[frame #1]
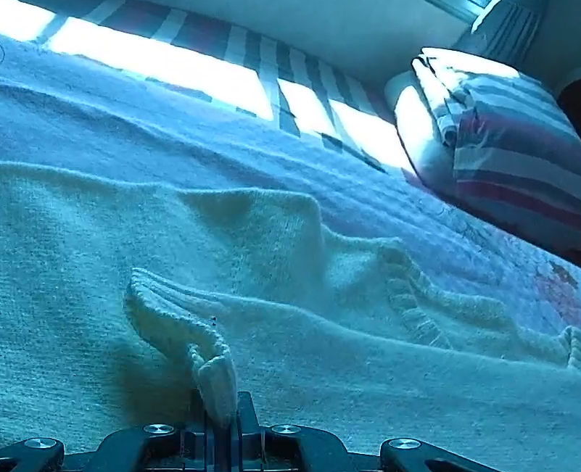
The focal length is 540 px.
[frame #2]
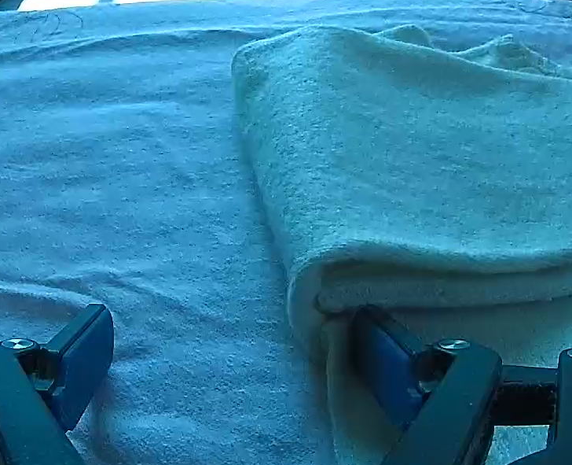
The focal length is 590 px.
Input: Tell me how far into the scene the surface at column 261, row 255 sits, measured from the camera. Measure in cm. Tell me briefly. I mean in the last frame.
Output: 19 cm.
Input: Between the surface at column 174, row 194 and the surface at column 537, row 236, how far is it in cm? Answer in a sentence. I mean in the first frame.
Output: The distance is about 127 cm.
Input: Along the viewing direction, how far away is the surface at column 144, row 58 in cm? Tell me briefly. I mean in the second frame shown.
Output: Depth: 29 cm.
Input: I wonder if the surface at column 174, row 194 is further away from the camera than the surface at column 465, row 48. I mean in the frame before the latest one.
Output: no
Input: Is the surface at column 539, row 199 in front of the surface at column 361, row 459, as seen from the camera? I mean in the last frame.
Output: no
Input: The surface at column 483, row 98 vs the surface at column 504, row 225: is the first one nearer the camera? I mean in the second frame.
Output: no
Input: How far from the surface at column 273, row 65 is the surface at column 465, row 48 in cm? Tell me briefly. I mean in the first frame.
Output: Approximately 70 cm.
